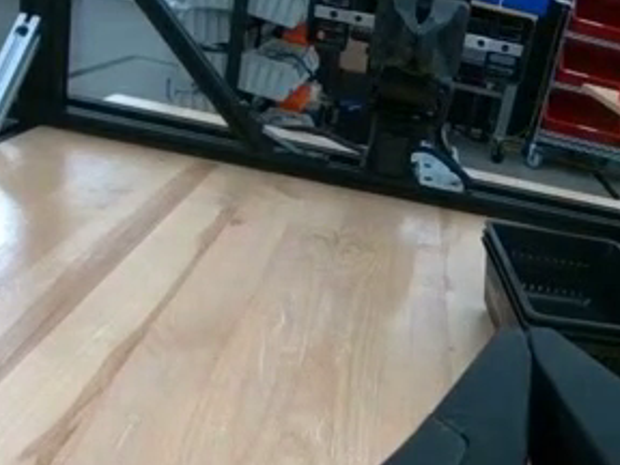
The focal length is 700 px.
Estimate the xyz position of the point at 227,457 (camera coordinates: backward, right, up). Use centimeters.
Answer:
(-33.5, -3.6, -10.3)

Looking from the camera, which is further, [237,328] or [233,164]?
[233,164]

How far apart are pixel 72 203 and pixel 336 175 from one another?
254 millimetres

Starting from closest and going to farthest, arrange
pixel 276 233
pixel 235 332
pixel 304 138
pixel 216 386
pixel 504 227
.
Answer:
pixel 216 386, pixel 235 332, pixel 504 227, pixel 276 233, pixel 304 138

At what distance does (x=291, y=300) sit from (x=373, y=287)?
0.07 m

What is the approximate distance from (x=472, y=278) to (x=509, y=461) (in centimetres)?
51.4

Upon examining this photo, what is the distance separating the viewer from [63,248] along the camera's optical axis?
1.669 feet

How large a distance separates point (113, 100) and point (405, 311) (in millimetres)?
485

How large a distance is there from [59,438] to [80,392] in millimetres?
34

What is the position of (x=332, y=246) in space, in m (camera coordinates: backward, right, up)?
(-0.581, 0.021, -0.011)

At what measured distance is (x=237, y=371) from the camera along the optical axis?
40.1 cm

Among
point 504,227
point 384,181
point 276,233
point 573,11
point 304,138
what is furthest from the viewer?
point 573,11

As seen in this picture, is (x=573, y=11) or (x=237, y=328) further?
(x=573, y=11)

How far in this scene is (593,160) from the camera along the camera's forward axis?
143.97 inches

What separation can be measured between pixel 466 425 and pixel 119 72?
3904 millimetres

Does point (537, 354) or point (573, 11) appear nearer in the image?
point (537, 354)

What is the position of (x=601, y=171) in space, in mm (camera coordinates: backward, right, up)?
(-3618, 1590, 338)

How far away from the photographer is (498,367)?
0.283 feet

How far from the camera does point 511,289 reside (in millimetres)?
420

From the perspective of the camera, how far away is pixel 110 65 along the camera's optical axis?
381.8cm

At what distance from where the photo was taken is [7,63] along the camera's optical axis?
0.69 metres

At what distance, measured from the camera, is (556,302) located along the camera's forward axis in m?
0.52

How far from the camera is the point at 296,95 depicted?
115.03 inches
